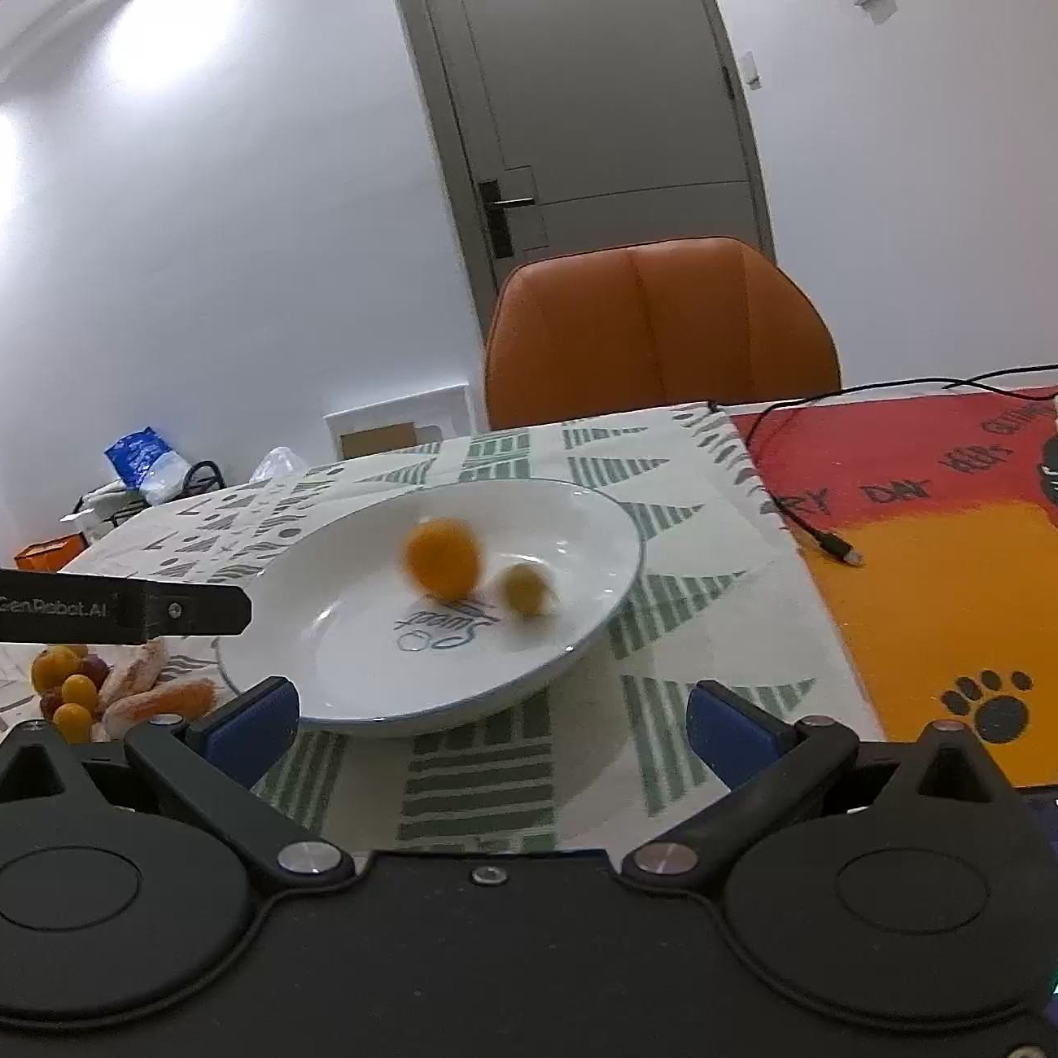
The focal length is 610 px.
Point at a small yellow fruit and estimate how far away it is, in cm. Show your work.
Location: (523, 585)
Edges: (517, 564), (534, 616)
Span in the image = √((534 - 517)² + (616 - 564)²) = 55 px
True span ≈ 2.6 cm
Distance from the camera = focal length · true span / span in the image = 610 · 2.6 / 55 = 28.8 cm
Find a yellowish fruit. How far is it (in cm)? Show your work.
Location: (442, 553)
Edges: (442, 518), (442, 601)
Span in the image = 601 - 518 = 83 px
True span ≈ 4.3 cm
Distance from the camera = focal length · true span / span in the image = 610 · 4.3 / 83 = 31.6 cm
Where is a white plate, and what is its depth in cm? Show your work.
Location: (374, 655)
Edges: (228, 681), (639, 536)
Span in the image = √((639 - 228)² + (681 - 536)²) = 436 px
True span ≈ 19.1 cm
Distance from the camera = focal length · true span / span in the image = 610 · 19.1 / 436 = 26.7 cm
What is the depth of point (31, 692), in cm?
32.8
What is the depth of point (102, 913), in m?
0.040
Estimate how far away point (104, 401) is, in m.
1.921
